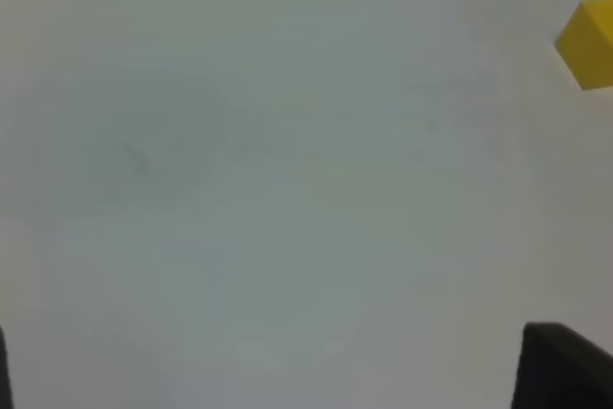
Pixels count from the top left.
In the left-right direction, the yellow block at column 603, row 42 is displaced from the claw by 7.9 inches right.
